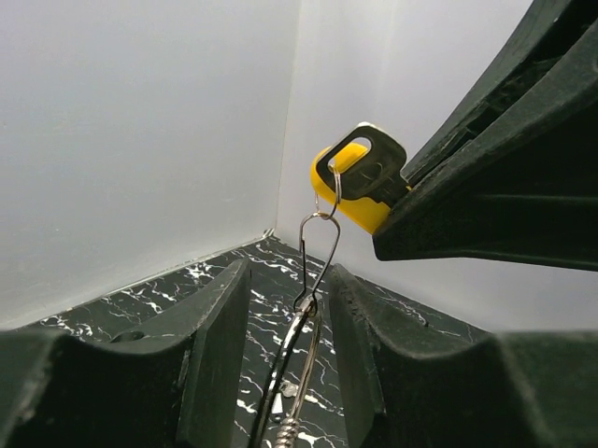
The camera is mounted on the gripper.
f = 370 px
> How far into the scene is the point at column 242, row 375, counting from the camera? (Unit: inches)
19.5 inches or so.
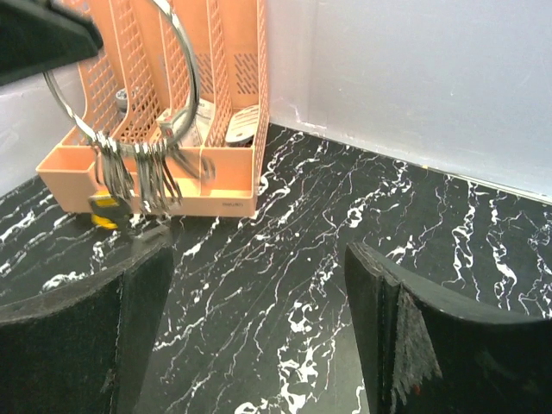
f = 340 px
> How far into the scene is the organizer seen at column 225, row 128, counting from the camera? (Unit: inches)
27.1 inches or so.
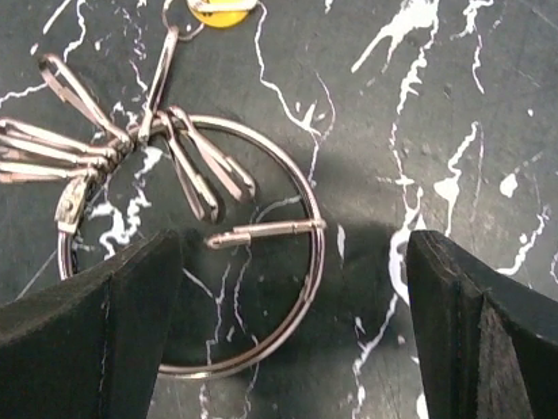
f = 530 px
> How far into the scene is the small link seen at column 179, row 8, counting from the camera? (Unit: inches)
6.9 inches or so.
